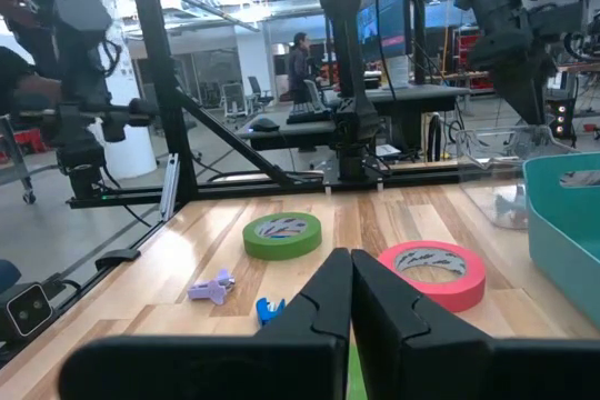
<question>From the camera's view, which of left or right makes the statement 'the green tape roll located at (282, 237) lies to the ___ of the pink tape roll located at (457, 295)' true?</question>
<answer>Left</answer>
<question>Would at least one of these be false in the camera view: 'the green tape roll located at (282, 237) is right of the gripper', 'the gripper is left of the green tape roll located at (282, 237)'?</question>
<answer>Yes</answer>
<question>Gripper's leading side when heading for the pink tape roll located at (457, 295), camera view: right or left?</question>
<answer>Right</answer>
